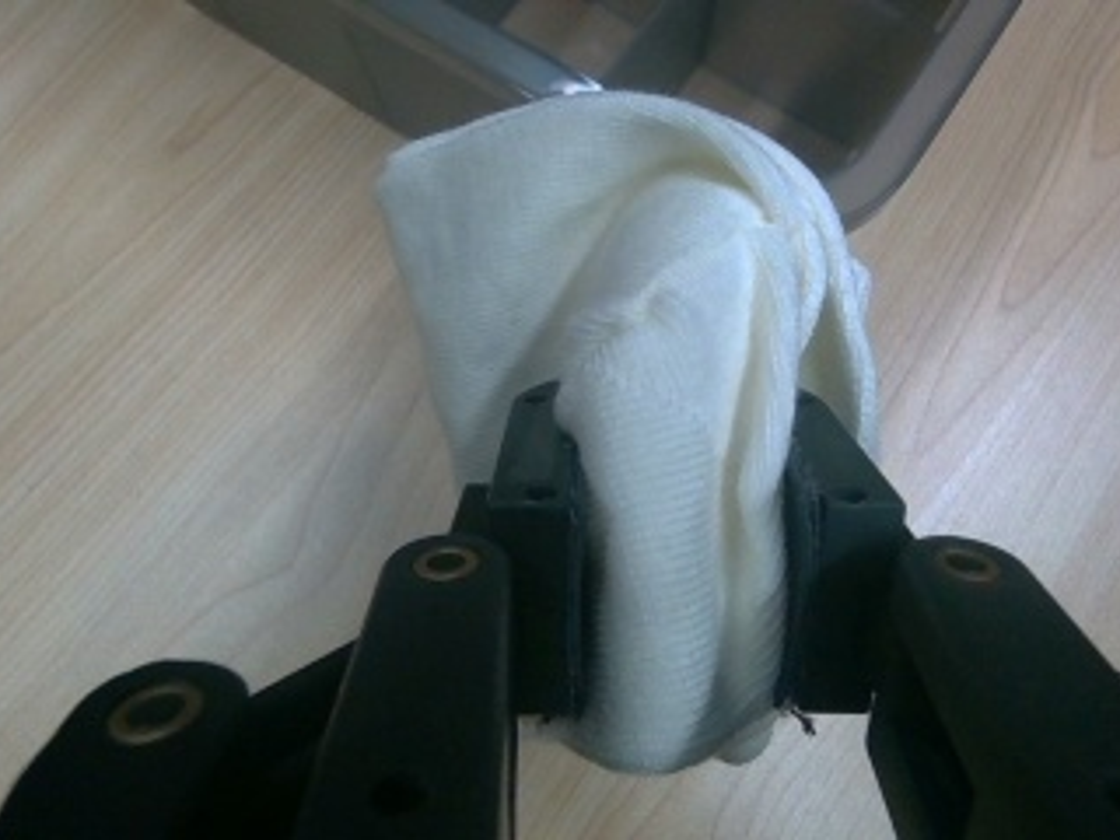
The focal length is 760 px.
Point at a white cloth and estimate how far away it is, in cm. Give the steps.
Position in the image: (624, 260)
Opposite edges: (584, 94), (762, 746)
Apparent size = sqrt((762 - 584)^2 + (746 - 94)^2) = 676 px
Actual size ≈ 8.3 cm
Distance from the camera = focal length * actual size / apparent size = 760 * 8.3 / 676 = 9.3 cm
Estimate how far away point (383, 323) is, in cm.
21.1
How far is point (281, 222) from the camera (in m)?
0.218
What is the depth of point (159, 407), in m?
0.206
